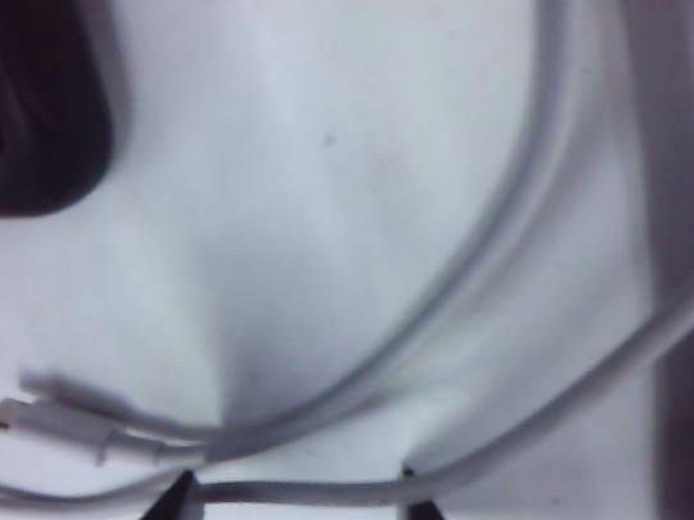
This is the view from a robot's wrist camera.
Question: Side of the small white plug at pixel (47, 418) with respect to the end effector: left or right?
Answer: Looks like left.

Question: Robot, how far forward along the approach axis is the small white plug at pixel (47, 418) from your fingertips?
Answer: Still 15 millimetres.

